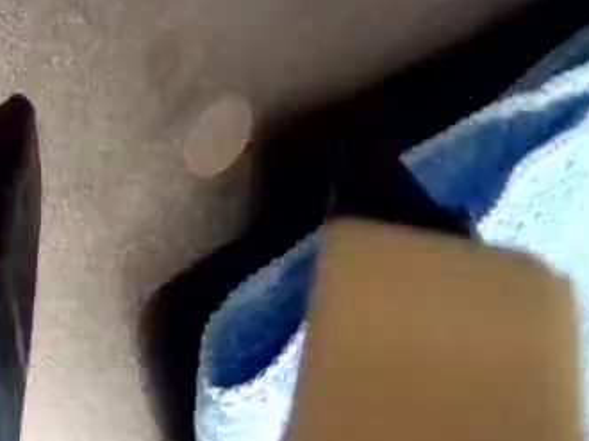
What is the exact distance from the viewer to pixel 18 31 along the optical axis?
0.12m

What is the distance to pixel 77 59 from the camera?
0.437 ft

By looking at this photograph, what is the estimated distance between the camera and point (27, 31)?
0.413 ft

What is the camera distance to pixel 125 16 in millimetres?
135

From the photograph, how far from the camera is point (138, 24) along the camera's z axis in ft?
0.45

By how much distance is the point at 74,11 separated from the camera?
5.07 inches
